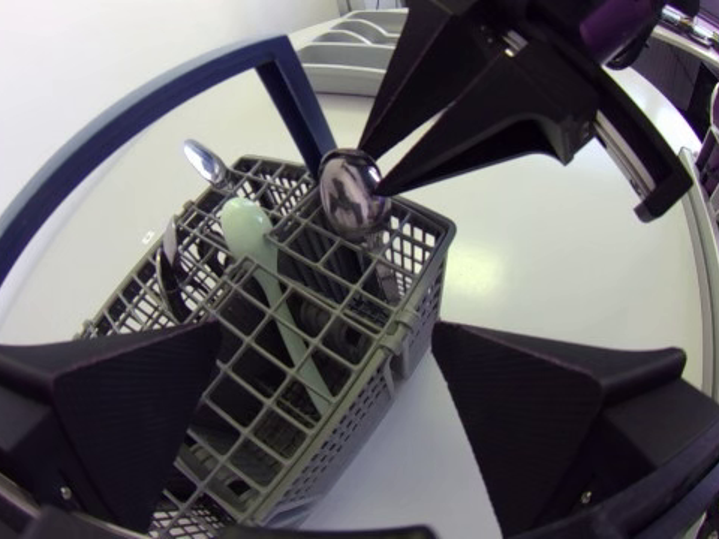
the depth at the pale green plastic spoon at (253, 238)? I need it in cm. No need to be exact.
About 15 centimeters.
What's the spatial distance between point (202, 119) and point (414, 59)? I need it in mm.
About 521 millimeters.
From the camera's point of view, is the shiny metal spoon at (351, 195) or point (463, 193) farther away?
Point (463, 193).
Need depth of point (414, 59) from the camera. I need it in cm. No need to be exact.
About 11 centimeters.
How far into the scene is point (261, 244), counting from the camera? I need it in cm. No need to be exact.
About 15 centimeters.
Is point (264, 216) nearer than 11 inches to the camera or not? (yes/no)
Yes.
